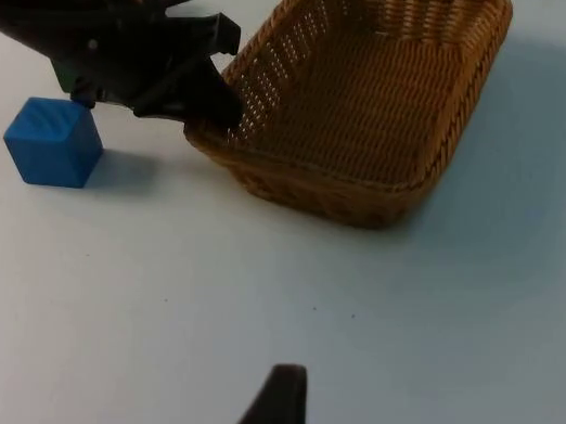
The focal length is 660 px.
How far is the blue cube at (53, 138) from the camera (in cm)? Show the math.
Physical size ≈ 6.7 cm
Endpoints: (49, 184), (57, 100)
Apparent size = √((57 − 49)² + (184 − 100)²) = 84 px
Depth = focal length × physical size / apparent size = 660 × 6.7 / 84 = 52.6 cm
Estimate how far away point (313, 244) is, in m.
0.50
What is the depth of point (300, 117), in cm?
58.7
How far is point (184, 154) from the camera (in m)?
0.56
